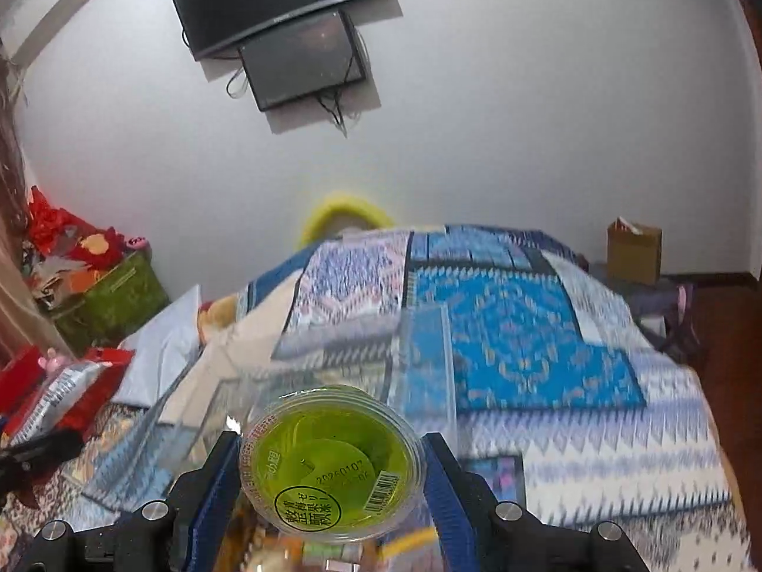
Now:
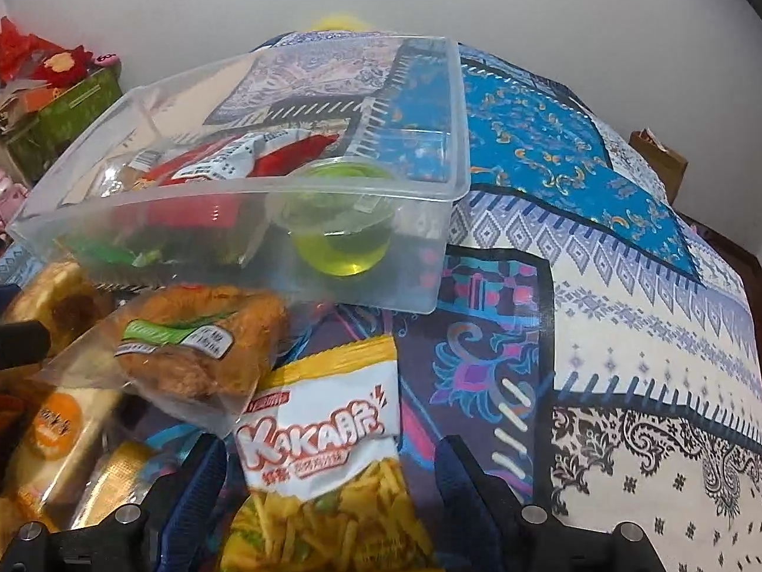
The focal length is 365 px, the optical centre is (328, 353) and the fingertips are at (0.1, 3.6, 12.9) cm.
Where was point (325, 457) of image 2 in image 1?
out of view
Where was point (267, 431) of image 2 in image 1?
out of view
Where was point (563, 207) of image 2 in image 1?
[532, 405]
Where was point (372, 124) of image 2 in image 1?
[401, 366]
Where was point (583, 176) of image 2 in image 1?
[547, 368]
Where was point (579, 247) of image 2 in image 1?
[543, 433]
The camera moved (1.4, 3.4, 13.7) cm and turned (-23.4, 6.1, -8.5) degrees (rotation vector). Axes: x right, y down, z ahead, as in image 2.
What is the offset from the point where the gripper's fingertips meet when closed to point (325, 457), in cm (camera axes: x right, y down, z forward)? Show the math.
Same point in image 1: out of view, so can't triangulate
Depth by eye ≈ 10.5 cm
Right of the camera = (x - centre x) * depth / focal length = (325 - 328) * 10.5 / 365 = -0.1 cm
Down from the camera = (y - centre y) * depth / focal length = (457 - 353) * 10.5 / 365 = 3.0 cm
Offset = (right, down, depth) - fingertips = (-0.1, 3.0, 10.5) - (0.1, 3.6, 12.9) = (-0.2, -0.6, -2.4) cm
Between the fingers? maybe
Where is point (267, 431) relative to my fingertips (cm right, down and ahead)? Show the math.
Same point in image 1: out of view, so can't triangulate
Depth by eye ≈ 11.0 cm
Right of the camera = (x - centre x) * depth / focal length = (267 - 328) * 11.0 / 365 = -1.8 cm
Down from the camera = (y - centre y) * depth / focal length = (431 - 353) * 11.0 / 365 = 2.4 cm
Offset = (right, down, depth) - fingertips = (-1.8, 2.4, 11.0) - (0.1, 3.6, 12.9) = (-1.9, -1.2, -1.9) cm
Between the fingers? maybe
